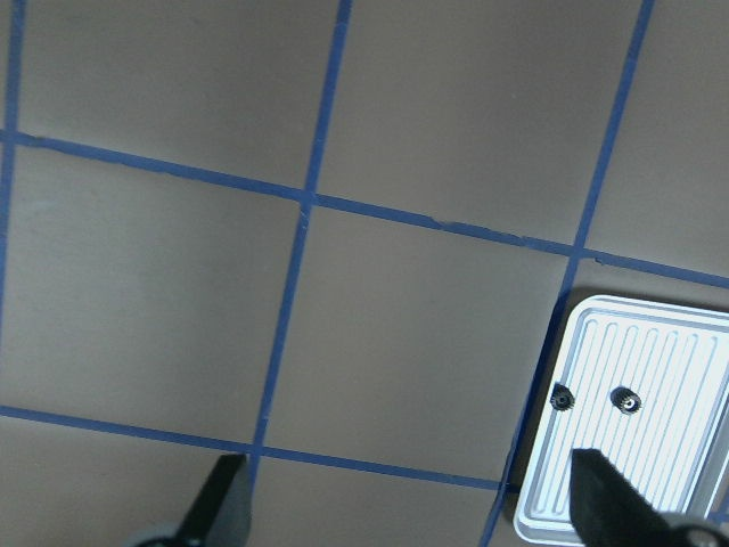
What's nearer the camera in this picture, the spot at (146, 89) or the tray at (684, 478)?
the spot at (146, 89)
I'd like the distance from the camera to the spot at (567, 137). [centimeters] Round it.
44 cm
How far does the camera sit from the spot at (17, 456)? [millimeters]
483 mm
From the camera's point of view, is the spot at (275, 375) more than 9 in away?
yes
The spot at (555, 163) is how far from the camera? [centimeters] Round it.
45 cm
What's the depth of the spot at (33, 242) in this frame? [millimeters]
438 mm
